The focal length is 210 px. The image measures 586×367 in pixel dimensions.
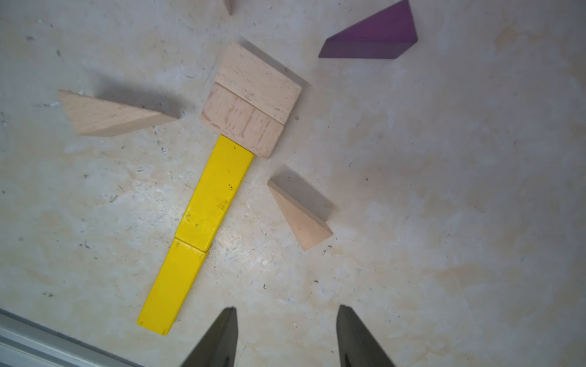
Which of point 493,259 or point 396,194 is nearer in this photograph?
point 396,194

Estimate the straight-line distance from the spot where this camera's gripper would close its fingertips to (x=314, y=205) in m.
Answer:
0.104

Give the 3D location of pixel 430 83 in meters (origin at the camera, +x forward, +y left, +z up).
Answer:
(0.174, -0.120, 0.083)

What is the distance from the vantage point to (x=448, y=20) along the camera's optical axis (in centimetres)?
16.5

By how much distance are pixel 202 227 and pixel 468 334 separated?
308 mm

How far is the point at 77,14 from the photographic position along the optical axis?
150 mm

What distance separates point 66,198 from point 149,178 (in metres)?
0.072

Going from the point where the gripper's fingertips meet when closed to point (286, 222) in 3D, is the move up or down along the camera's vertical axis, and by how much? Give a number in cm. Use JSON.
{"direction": "up", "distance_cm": 2.2}

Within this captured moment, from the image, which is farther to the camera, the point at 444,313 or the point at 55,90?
the point at 444,313

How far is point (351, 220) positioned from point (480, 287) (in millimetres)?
164

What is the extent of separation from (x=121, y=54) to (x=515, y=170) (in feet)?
1.161

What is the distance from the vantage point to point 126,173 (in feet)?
0.572

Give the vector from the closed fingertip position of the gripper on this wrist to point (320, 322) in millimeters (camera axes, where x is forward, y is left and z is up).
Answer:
(121, -33, -79)

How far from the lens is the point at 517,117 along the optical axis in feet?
0.604

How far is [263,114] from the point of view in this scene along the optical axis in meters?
0.159

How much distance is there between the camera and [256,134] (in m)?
0.162

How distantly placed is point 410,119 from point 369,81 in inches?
1.86

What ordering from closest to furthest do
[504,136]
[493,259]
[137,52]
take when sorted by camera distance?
[137,52] → [504,136] → [493,259]

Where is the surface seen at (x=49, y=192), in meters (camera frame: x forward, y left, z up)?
(0.174, 0.203, -0.003)

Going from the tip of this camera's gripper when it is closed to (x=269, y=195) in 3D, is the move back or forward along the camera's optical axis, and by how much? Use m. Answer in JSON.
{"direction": "forward", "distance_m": 0.091}

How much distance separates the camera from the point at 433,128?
0.595 feet

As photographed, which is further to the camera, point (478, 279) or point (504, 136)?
point (478, 279)

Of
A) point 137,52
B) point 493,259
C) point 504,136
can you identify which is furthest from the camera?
point 493,259

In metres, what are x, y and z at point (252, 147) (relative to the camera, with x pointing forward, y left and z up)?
(0.164, 0.029, 0.031)

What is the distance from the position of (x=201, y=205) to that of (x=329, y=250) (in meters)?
0.123

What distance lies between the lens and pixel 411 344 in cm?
22.9

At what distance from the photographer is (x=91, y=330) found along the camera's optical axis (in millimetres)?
204
